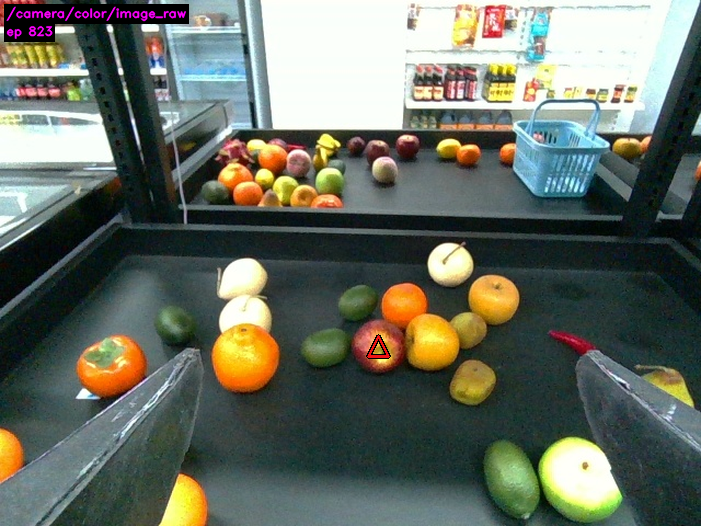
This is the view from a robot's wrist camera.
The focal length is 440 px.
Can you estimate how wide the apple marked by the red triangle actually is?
Maybe 8.1 centimeters.
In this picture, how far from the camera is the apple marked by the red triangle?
Somewhere near 66.1 centimeters.
